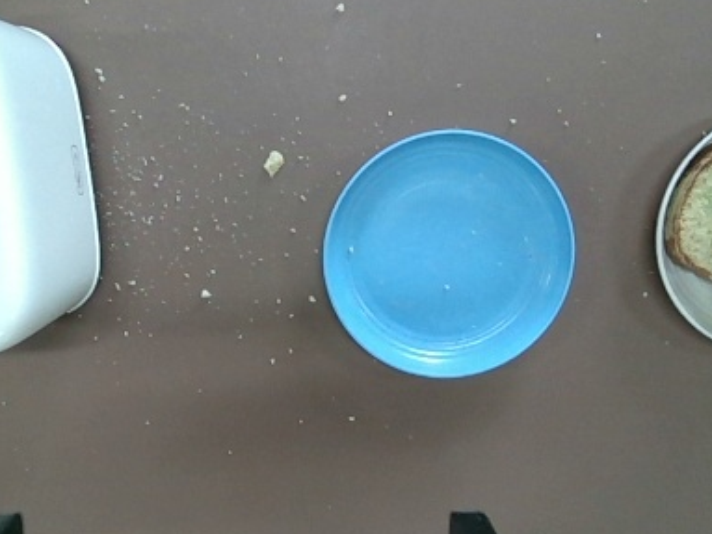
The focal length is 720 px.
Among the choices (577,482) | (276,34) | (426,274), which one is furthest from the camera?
(577,482)

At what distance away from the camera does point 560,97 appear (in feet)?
1.908

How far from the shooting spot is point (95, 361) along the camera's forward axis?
59.3 cm

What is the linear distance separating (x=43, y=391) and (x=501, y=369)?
1.275ft

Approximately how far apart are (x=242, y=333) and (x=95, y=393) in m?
0.137

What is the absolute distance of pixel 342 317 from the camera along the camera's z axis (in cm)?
57.5

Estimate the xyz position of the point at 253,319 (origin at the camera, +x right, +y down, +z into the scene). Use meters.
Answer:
(-0.086, 0.043, 0.596)

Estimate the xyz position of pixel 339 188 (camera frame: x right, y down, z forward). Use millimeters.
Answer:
(-14, -63, 582)

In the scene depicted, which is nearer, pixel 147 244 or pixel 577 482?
pixel 147 244

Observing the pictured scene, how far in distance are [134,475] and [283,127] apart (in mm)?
325

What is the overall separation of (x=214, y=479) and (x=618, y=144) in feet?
1.426

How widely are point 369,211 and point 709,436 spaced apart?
35.0 cm

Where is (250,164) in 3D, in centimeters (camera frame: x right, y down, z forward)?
(-8.6, -8.2, 57.4)

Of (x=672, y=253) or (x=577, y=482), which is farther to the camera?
(x=577, y=482)

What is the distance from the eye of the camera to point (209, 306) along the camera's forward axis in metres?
0.592

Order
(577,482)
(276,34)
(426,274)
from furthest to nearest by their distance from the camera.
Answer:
(577,482) → (426,274) → (276,34)

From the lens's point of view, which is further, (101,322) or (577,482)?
(577,482)

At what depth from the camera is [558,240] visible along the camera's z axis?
582 mm

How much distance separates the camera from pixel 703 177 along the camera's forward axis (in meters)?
0.576

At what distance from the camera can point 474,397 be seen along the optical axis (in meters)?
0.621

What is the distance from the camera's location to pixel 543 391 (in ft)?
2.047

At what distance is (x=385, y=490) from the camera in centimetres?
63.0

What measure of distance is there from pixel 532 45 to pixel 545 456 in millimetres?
341
